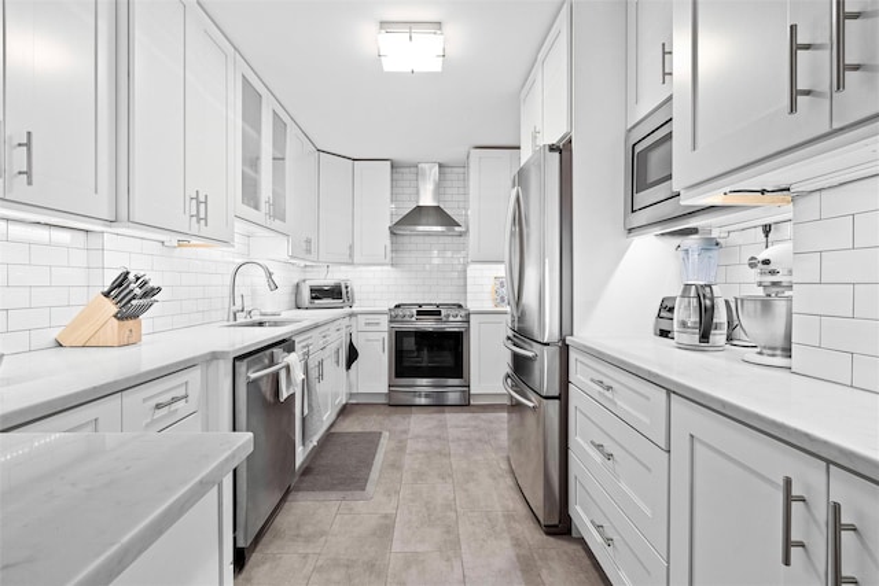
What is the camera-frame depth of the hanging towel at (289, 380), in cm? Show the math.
Opposite edges: (287, 353), (288, 397)
True size parallel to the image plane ≈ 21.4 cm
Size in the image = √((288 - 287)² + (397 - 353)²) = 44 px
Focal length ≈ 480 px
Distance = focal length · true size / size in the image = 480 · 21.4 / 44 = 233.5 cm
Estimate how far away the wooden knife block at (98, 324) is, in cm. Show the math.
Opposite edges: (56, 336), (141, 335)
True size parallel to the image plane ≈ 31.7 cm
Size in the image = √((141 - 56)² + (336 - 335)²) = 85 px
Distance = focal length · true size / size in the image = 480 · 31.7 / 85 = 179.0 cm
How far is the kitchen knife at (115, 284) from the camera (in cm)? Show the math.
Opposite edges: (129, 270), (103, 296)
True size parallel to the image plane ≈ 13.6 cm
Size in the image = √((129 - 103)² + (296 - 270)²) = 37 px
Distance = focal length · true size / size in the image = 480 · 13.6 / 37 = 176.4 cm
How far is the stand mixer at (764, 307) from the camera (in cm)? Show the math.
Opposite edges: (770, 245), (769, 366)
True size parallel to the image plane ≈ 36.7 cm
Size in the image = √((770 - 769)² + (366 - 245)²) = 121 px
Distance = focal length · true size / size in the image = 480 · 36.7 / 121 = 145.6 cm
